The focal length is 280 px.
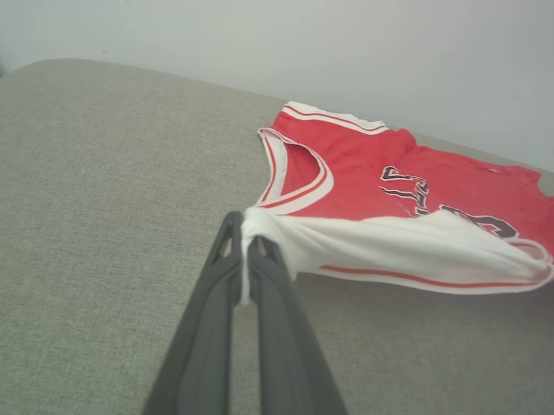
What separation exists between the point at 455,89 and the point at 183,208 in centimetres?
65.6

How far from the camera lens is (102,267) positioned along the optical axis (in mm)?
204

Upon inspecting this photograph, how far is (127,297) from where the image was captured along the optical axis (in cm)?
19.7

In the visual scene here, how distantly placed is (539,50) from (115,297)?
2.739 feet

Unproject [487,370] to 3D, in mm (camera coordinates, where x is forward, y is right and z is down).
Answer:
(241, 175, 136)

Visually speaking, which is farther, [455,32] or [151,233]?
[455,32]

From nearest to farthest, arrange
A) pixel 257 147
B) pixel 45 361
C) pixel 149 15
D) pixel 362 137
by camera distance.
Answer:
pixel 45 361, pixel 257 147, pixel 362 137, pixel 149 15

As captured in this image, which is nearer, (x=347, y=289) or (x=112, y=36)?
(x=347, y=289)

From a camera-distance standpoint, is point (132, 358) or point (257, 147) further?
point (257, 147)

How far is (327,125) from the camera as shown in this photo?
401mm

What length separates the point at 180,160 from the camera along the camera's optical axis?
0.294m

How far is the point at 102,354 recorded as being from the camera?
17.5cm

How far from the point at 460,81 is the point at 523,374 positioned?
0.583 meters

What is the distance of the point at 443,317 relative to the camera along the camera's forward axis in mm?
257

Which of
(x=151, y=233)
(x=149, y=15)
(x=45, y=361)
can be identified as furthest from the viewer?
(x=149, y=15)

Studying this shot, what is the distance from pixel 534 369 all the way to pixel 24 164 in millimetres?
501

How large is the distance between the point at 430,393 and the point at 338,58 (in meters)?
0.574

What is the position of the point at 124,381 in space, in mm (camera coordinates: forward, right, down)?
(171, -96, 110)

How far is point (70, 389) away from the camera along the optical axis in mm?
160

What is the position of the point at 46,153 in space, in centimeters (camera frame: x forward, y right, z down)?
(25.8, -22.9, -5.4)

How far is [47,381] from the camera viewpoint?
6.23 inches

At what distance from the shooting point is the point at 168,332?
0.632ft

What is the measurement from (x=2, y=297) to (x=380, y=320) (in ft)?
0.925
